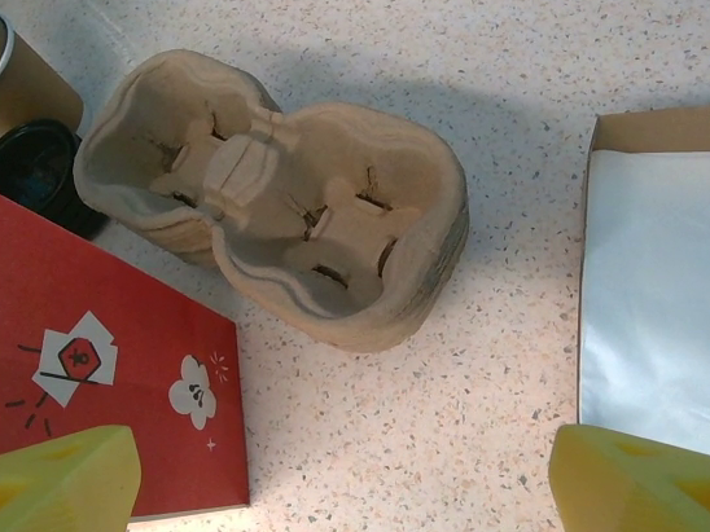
Is the coffee at 33,174 neither right of the centre nor in the exact middle of the photo?
=> Yes.
Nudge the carrier at 294,206 a little leftward in the picture: are the coffee at 33,174 and the carrier at 294,206 then further apart or closer together?
=> Closer together.
Splitting the image down the middle and listing items per half, on which half's list, right or left, does the bag at 48,374 appear?
=> Left.
